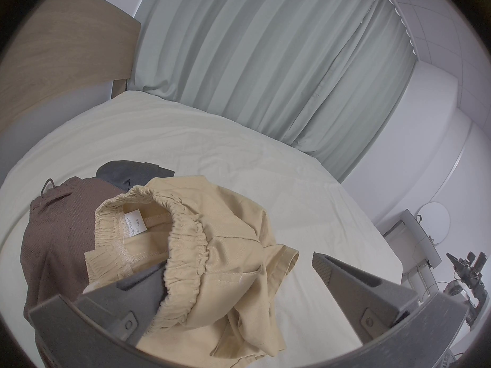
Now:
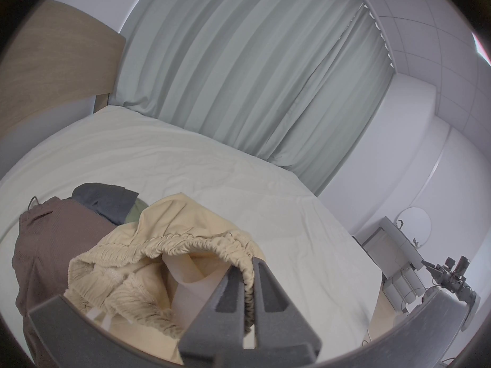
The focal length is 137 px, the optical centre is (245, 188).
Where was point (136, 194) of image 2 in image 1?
[172, 172]
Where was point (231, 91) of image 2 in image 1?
[255, 73]
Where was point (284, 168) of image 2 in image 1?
[308, 154]
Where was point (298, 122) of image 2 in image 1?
[323, 106]
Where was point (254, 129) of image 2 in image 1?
[278, 112]
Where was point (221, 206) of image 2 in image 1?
[258, 188]
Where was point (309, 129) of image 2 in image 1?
[334, 114]
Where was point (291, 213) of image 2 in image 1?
[322, 198]
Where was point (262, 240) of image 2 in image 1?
[301, 224]
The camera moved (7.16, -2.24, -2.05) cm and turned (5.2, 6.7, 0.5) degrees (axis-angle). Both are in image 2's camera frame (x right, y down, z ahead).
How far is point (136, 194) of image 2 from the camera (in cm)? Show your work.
In image 1: (172, 172)
Lens distortion: too large to triangulate
Estimated depth ≈ 27.4 cm
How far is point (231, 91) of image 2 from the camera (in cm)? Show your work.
In image 1: (255, 73)
Lens distortion: too large to triangulate
Estimated depth ≈ 92.6 cm
